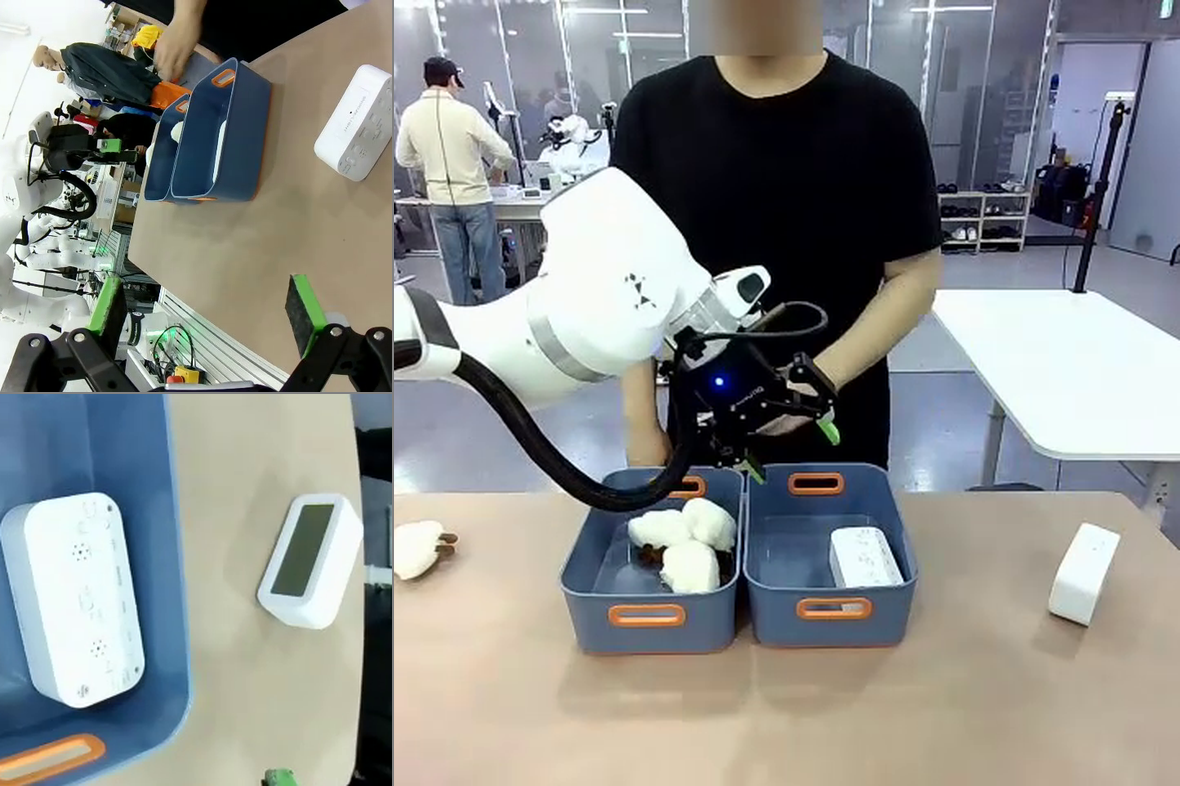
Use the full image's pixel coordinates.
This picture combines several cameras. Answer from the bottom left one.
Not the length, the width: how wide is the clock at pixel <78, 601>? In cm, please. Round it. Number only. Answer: 8
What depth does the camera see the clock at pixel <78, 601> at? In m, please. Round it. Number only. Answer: 0.31
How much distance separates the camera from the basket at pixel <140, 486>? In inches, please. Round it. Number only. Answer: 12
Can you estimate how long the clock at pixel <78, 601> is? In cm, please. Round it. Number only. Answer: 14
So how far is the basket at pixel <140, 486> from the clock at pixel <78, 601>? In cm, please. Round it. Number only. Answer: 9
